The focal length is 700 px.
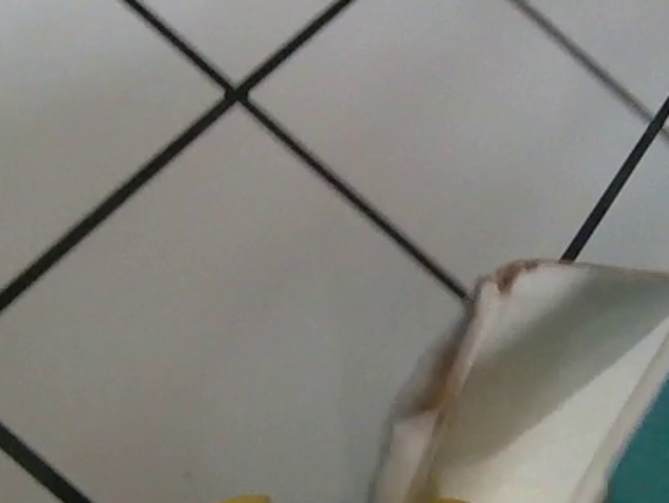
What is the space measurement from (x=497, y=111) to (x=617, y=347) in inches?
3.10

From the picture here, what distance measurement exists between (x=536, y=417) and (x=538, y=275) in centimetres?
3.9

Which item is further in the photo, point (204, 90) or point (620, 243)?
point (620, 243)

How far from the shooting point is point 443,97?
209mm

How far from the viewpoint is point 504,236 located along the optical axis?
0.652 feet

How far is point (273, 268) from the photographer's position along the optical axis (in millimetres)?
174

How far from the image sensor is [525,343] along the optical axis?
181mm

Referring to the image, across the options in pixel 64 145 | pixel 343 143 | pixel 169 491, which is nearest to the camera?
pixel 169 491

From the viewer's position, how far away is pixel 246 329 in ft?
0.547

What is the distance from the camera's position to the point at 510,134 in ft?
0.697

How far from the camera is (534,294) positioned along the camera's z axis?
0.186 meters

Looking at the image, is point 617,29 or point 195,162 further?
point 617,29

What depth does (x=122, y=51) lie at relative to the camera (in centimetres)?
18.3

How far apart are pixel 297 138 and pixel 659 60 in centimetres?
14.1

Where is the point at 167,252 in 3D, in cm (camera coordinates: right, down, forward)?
(-4.0, 0.0, 16.8)

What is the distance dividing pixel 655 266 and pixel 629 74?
70mm

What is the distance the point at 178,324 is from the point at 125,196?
3.4cm

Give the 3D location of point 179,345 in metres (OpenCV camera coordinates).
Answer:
(-0.036, 0.022, 0.161)

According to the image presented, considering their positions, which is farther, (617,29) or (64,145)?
(617,29)

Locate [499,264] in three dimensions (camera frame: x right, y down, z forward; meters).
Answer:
(0.046, 0.004, 0.194)

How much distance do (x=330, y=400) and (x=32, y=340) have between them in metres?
0.069

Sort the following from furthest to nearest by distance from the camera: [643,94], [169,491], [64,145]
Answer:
[643,94], [64,145], [169,491]

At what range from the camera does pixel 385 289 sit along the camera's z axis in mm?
181
